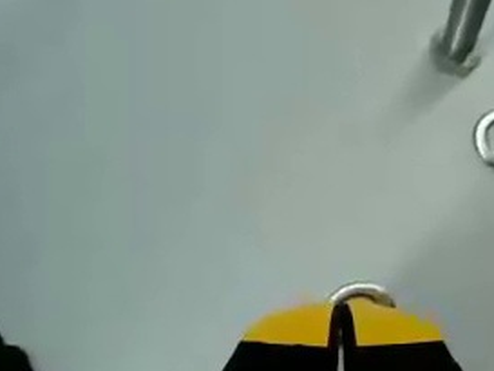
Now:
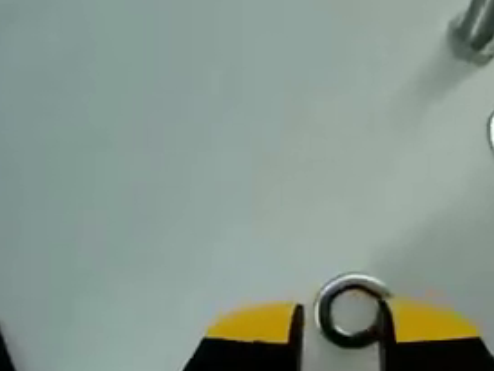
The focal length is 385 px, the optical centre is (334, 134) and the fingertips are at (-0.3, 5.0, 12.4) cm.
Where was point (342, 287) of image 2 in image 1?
[347, 296]
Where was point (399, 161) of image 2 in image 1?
[391, 176]
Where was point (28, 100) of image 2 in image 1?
[35, 135]
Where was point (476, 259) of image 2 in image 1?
[469, 265]
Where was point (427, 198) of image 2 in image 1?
[420, 209]
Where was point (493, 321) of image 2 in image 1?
[481, 328]
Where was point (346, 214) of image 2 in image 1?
[345, 229]
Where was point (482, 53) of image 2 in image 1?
[463, 65]
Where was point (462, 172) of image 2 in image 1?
[451, 182]
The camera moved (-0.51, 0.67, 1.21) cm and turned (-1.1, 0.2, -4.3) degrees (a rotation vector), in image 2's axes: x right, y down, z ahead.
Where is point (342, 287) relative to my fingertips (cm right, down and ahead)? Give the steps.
Same point in image 1: (347, 296)
Lens distortion: too large to triangulate
Estimated depth ≈ 17.0 cm
Right of the camera ≈ 0.4 cm
Down from the camera ≈ 7.2 cm
Offset = (right, down, depth) - fingertips = (0.4, 7.2, 17.0) - (-0.3, 5.0, 12.4) = (0.7, 2.2, 4.6) cm
Is that point where the fingertips would close? no
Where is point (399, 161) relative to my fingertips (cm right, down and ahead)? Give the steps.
Same point in image 1: (391, 176)
Lens distortion: small
Without the rotation = (391, 176) rotated by (1.1, -0.2, 4.3) degrees = (386, 173)
Disparity in x = 386 - 399 = -13 px
Pixels from centre = 386 - 334 = 52 px
Depth = (focal length * move right - pixels from centre * move ahead) / disparity = (385 * (-0.51) - 52 * 1.21) / (-13) = (-196.35 - 62.92) / (-13) = -259.27 / (-13) = 19.9 cm
Right of the camera = (x - centre x) * depth / focal length = (399 - 334) * 19.9 / 385 = 3.4 cm
Down from the camera = (y - centre y) * depth / focal length = (161 - 134) * 19.9 / 385 = 1.4 cm
Offset = (right, down, depth) - fingertips = (3.4, 1.4, 19.9) - (-0.3, 5.0, 12.4) = (3.7, -3.6, 7.5) cm
Is that point where the fingertips would close? no
